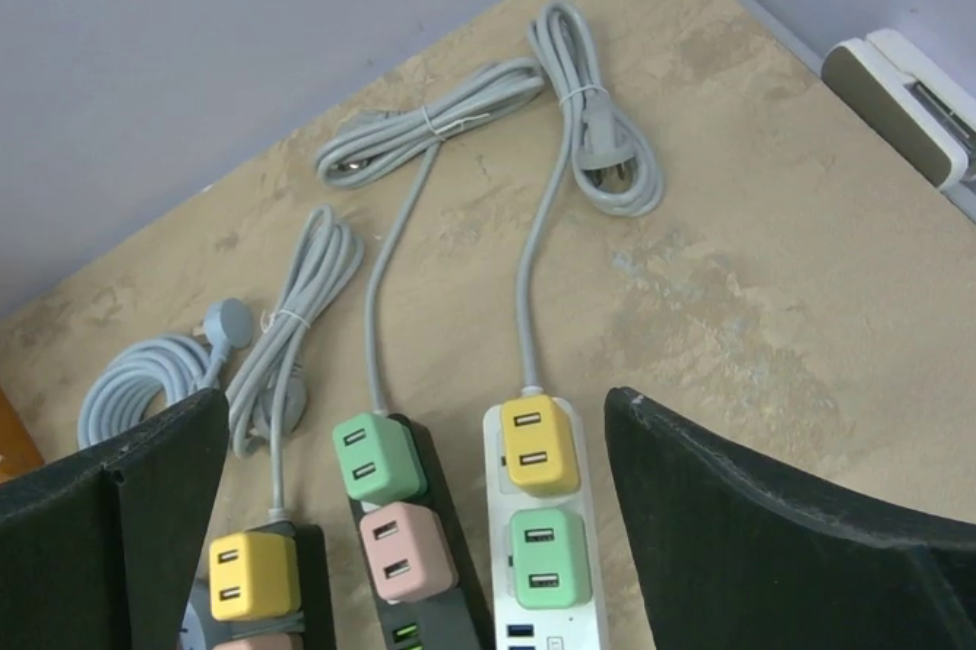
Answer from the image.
Let me know whether the yellow plug at column 253, row 567 exceeds 20 millimetres in width. Reply YES or NO. -> YES
Looking at this photo, what's the depth of the yellow plug at column 253, row 567? [mm] Roughly is fine. -> roughly 316 millimetres
What's the depth of the black socket strip at column 439, row 628 in this frame? [mm] Roughly is fine. -> roughly 313 millimetres
